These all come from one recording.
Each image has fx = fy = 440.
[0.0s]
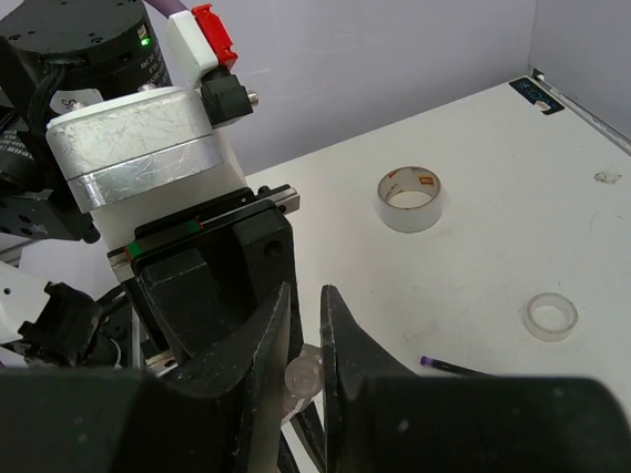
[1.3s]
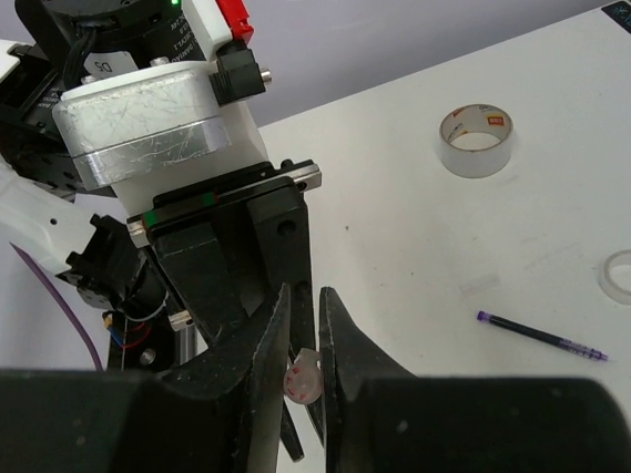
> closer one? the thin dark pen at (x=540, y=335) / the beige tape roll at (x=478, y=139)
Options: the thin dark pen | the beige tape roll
the thin dark pen
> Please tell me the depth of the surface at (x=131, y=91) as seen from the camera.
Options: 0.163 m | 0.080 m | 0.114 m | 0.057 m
0.114 m
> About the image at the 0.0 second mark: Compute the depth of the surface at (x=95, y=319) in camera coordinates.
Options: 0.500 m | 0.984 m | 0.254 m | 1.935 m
0.500 m
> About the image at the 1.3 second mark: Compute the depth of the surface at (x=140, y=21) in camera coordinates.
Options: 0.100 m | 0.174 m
0.174 m
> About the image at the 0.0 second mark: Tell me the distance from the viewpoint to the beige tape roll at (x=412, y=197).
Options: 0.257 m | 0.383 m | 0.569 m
0.569 m
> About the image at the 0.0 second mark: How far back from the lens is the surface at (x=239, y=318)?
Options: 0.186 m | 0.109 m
0.186 m
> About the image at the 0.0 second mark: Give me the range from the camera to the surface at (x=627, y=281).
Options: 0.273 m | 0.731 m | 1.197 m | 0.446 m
0.446 m
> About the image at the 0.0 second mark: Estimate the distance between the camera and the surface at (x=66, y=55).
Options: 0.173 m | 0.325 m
0.173 m
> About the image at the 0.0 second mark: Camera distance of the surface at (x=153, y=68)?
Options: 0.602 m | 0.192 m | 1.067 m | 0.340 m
0.192 m
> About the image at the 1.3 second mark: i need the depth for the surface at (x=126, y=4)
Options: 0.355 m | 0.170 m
0.170 m
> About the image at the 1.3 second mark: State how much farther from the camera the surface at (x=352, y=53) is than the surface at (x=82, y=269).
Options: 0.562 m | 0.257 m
0.257 m
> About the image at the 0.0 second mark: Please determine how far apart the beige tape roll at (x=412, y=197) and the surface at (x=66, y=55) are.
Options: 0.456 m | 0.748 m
0.456 m
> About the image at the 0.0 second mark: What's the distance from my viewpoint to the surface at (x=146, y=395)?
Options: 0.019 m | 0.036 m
0.036 m
